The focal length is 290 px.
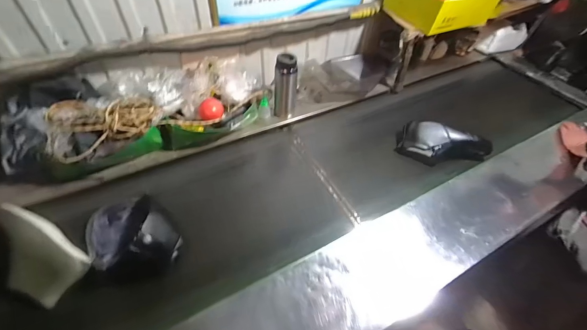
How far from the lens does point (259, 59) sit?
3.584 ft

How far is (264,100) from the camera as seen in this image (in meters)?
1.033

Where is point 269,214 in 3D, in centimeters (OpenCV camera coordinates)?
(-8.4, 17.6, 102.8)

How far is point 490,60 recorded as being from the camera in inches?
49.90

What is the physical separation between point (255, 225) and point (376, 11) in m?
0.919

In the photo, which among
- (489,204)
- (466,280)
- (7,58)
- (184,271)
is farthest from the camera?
(466,280)

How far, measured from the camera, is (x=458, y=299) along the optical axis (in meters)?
1.383

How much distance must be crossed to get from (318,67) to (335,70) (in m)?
0.154

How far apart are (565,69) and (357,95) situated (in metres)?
0.875

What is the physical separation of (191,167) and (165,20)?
0.466 meters

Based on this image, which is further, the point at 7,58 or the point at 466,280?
the point at 466,280

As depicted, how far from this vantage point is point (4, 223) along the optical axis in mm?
670

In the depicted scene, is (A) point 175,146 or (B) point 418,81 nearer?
(A) point 175,146

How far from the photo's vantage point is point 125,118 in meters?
0.818

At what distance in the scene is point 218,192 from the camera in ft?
3.441

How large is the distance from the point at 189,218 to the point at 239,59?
595 mm

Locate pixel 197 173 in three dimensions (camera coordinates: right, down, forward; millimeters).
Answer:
(-339, 30, 1034)

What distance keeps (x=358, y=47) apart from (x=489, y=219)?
85.4 centimetres

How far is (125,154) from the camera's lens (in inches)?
34.67

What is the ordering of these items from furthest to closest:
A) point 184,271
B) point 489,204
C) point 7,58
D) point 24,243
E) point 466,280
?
point 466,280 → point 184,271 → point 489,204 → point 7,58 → point 24,243

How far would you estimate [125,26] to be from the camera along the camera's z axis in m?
0.809

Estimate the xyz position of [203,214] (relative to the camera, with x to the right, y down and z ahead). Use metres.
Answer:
(-0.318, 0.176, 1.035)
